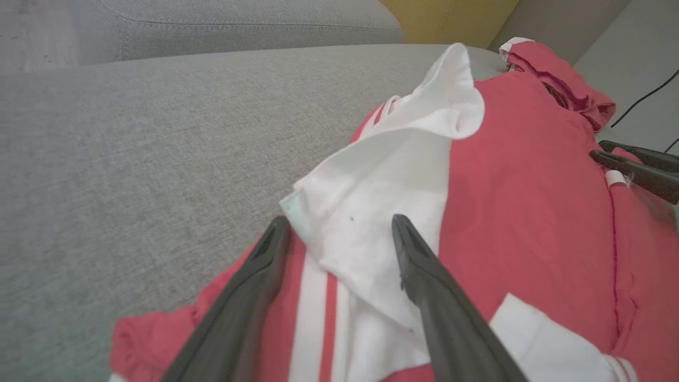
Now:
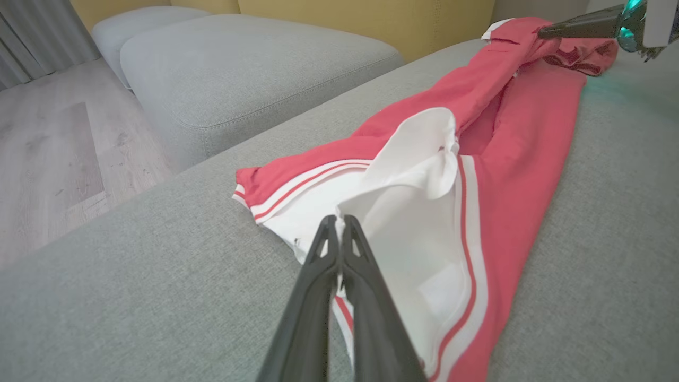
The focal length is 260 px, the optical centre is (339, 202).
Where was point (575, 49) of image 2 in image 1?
[586, 97]
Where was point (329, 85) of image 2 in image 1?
[316, 31]
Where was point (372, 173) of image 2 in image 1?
[380, 185]
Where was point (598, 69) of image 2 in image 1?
[597, 126]
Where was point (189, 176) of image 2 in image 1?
[60, 78]
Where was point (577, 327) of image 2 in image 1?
out of view
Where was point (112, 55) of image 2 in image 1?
out of view
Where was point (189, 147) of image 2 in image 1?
[99, 40]
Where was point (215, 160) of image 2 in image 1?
[116, 66]
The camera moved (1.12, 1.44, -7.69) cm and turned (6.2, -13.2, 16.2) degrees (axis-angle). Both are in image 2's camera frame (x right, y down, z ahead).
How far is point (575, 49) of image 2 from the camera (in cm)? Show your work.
In image 1: (586, 97)
Lens distortion: too large to triangulate
Depth ≈ 33.5 cm
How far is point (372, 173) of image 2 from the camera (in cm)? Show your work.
In image 1: (380, 185)
Lens distortion: small
With the camera's turn undone = (380, 185) rotated by (-6.2, 13.2, -16.2) degrees = (441, 193)
Parallax in x = 441 - 372 = 69 px
Pixels from centre = 441 - 339 = 102 px
Depth = (focal length * move right - pixels from centre * move ahead) / parallax = (260 * 1.12 - 102 * (-7.69)) / 69 = (291.2 - (-784.38)) / 69 = 1075.58 / 69 = 15.6 cm
